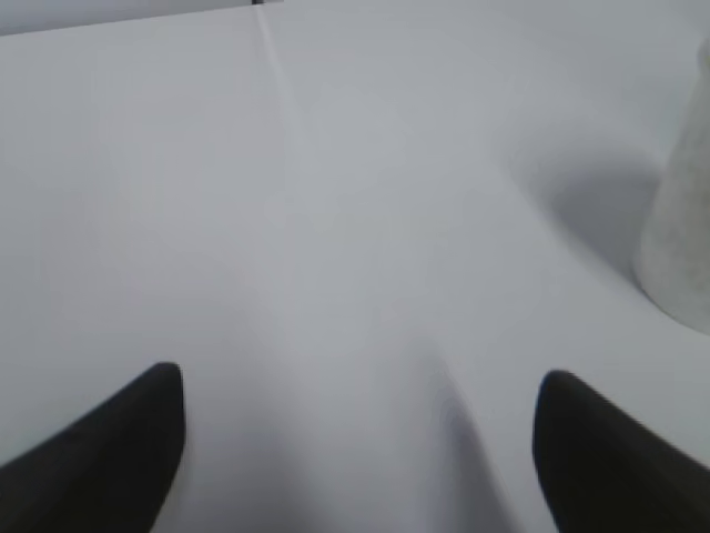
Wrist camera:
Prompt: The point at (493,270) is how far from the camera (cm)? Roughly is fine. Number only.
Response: 20

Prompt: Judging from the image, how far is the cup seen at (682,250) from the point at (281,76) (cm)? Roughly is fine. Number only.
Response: 23

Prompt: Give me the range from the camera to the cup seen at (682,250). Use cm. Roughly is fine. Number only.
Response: 17

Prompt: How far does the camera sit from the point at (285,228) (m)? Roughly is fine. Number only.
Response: 0.22

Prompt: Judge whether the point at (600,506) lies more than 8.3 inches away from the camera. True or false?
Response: false

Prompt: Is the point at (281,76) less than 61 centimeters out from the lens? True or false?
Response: true

